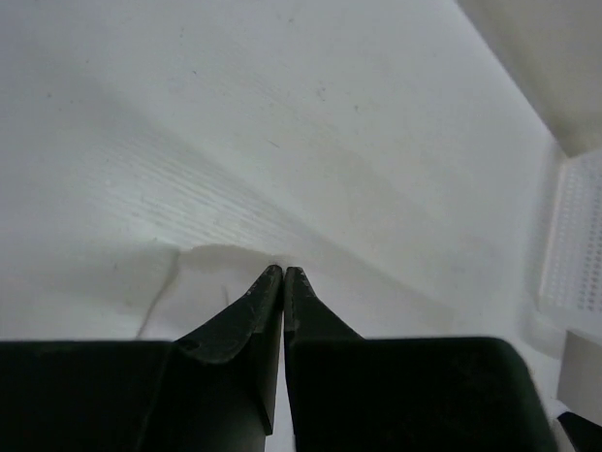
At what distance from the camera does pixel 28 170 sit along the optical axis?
7.81 inches

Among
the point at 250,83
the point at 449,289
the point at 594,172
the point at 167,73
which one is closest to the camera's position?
the point at 167,73

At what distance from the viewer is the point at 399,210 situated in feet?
1.27

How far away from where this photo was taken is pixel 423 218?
1.344ft

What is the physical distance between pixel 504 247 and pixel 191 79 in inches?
18.48

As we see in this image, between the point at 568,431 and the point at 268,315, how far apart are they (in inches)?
15.29

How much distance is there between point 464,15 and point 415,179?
0.725ft

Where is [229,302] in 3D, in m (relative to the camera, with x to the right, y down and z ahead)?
(-0.052, 0.055, 0.272)

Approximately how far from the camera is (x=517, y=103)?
1.770ft

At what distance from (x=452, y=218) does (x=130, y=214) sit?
0.35 m

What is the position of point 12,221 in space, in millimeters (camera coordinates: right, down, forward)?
(-152, -2, 194)

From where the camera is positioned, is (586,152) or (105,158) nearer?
(105,158)

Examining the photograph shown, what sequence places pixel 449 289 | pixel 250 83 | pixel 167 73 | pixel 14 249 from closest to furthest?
pixel 14 249
pixel 167 73
pixel 250 83
pixel 449 289

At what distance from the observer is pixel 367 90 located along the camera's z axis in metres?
0.35

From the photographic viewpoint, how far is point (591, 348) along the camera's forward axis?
2.292 feet

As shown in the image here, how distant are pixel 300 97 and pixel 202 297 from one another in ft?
0.57

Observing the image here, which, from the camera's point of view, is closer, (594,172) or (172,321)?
(172,321)

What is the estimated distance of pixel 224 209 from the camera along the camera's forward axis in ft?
0.88

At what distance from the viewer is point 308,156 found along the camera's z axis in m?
0.31

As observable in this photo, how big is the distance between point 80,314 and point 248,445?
18.1cm

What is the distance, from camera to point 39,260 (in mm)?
202

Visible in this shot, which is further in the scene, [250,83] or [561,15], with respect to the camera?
[561,15]

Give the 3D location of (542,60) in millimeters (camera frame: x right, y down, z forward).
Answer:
(332, -228, 525)
